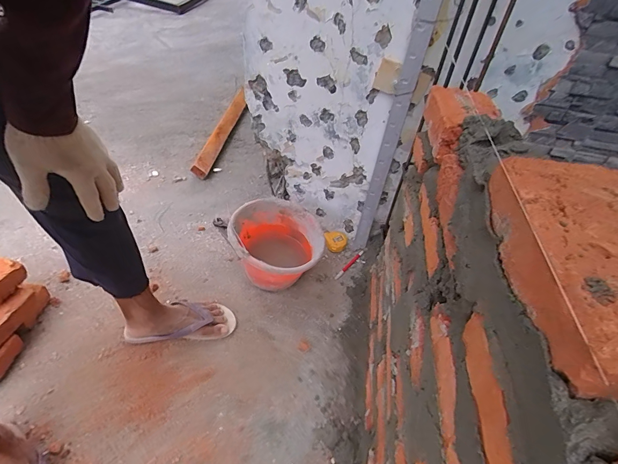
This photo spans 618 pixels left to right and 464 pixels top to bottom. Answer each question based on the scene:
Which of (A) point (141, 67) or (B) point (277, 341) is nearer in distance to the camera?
(B) point (277, 341)

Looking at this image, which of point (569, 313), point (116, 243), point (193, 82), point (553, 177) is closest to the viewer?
point (569, 313)

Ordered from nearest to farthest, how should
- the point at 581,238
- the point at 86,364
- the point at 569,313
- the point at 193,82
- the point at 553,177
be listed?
1. the point at 569,313
2. the point at 581,238
3. the point at 553,177
4. the point at 86,364
5. the point at 193,82

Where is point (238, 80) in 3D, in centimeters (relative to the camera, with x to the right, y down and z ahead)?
(-39.0, -83.8, 190.1)

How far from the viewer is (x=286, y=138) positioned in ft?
2.991

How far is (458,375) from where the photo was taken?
299mm

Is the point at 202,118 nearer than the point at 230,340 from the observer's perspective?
No

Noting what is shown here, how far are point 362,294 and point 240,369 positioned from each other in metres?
0.378

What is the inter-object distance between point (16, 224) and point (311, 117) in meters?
0.928

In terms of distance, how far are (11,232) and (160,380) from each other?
26.97 inches

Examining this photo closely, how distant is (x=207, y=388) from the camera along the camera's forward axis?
0.741m

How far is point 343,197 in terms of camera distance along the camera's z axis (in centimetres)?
101.8

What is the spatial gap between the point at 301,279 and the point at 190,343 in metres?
0.332

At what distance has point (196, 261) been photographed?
101.1cm

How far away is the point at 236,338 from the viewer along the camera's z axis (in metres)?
0.837

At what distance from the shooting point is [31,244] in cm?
99.7

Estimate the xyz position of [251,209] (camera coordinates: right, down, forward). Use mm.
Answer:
(-159, -62, 959)

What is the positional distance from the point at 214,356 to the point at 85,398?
26.5 centimetres

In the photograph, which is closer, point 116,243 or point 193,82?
point 116,243

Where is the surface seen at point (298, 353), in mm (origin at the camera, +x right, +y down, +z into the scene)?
(-25, 288, 815)

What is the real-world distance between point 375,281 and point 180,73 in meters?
1.883

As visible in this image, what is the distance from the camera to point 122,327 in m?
0.831

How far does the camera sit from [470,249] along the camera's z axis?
0.316m
